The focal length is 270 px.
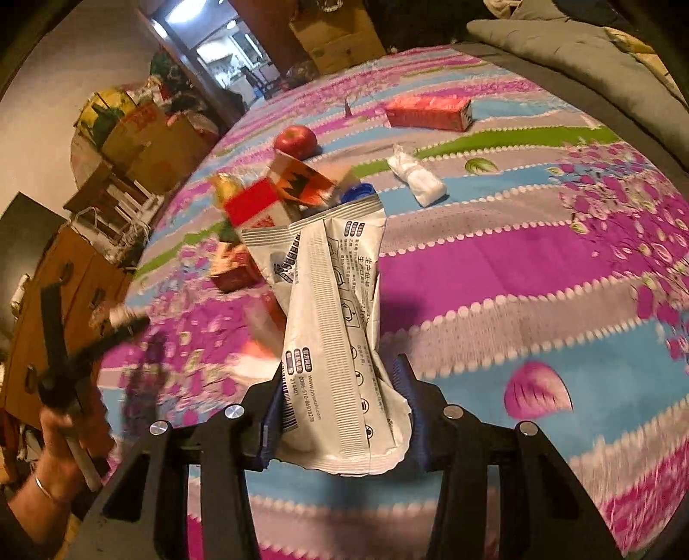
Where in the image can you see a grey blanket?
[581, 47]

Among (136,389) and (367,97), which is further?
(367,97)

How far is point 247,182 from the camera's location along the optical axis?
1.488 feet

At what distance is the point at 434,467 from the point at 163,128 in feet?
6.23

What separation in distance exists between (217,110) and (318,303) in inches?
92.10

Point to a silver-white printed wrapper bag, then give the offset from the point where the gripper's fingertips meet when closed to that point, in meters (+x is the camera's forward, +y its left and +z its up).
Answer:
[331, 323], offset (-0.030, 0.006, 0.025)

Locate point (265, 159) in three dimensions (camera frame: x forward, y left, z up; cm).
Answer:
(49.0, 16.8, 28.1)

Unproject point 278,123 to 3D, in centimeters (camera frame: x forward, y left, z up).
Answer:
(63.4, 19.1, 49.0)

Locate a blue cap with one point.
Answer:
(357, 191)

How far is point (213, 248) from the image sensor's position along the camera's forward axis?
36.2 cm

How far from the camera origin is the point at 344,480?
0.13 m

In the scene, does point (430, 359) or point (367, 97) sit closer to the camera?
point (430, 359)

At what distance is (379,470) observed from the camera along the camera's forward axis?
0.237 feet

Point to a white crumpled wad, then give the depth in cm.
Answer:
[415, 177], 24.1 cm

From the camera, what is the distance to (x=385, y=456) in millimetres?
75

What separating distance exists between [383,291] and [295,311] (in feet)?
0.37

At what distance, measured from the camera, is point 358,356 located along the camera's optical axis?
96 mm

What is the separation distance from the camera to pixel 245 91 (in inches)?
127.12

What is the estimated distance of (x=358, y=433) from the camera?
0.08 meters

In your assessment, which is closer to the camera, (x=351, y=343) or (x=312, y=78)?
(x=351, y=343)

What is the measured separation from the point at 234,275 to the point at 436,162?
10.53 inches

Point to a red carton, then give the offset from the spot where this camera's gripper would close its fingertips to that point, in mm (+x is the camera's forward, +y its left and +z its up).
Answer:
(428, 113), offset (180, -122, 302)
